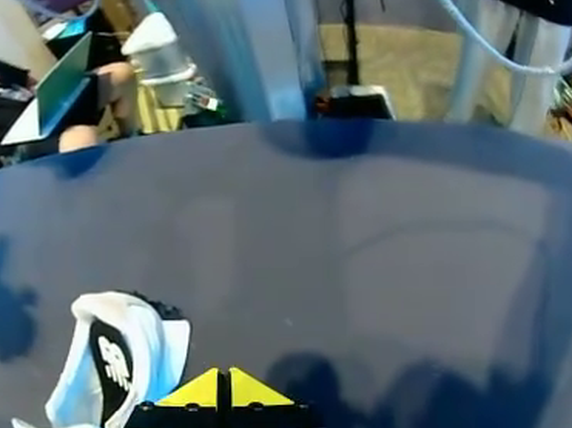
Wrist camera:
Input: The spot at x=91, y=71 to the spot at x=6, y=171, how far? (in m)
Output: About 0.751 metres.
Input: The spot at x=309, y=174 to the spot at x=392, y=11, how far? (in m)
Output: About 2.042 metres.
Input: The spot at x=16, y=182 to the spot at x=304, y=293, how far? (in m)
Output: About 0.630 metres.
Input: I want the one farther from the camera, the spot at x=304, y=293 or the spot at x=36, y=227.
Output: The spot at x=36, y=227, I'd say.
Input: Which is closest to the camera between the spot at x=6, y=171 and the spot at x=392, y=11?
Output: Pretty sure it's the spot at x=6, y=171.
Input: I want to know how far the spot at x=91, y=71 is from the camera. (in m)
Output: That's 1.087 metres.
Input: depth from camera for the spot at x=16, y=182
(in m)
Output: 0.513 metres from the camera.
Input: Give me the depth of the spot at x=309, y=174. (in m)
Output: Looks like 0.405 metres.
